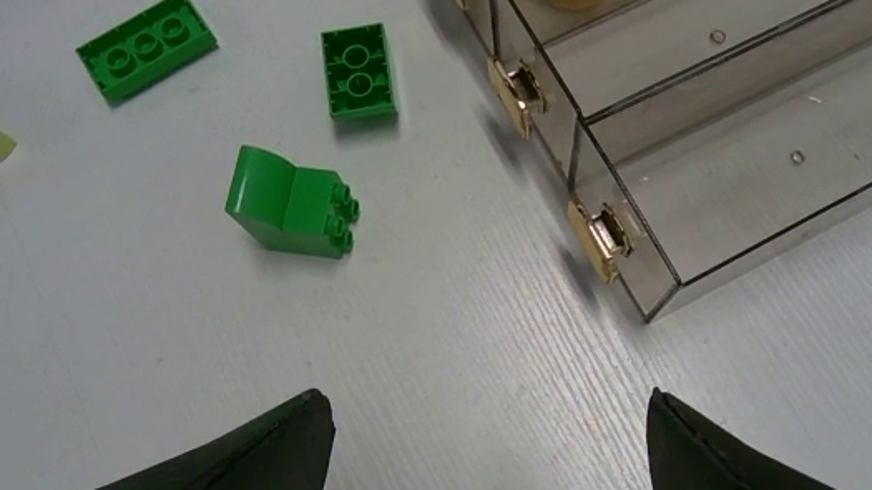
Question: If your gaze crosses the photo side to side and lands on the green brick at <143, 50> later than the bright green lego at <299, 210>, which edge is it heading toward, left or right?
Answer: left

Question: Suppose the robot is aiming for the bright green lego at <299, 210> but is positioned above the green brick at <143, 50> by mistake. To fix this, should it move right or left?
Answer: right

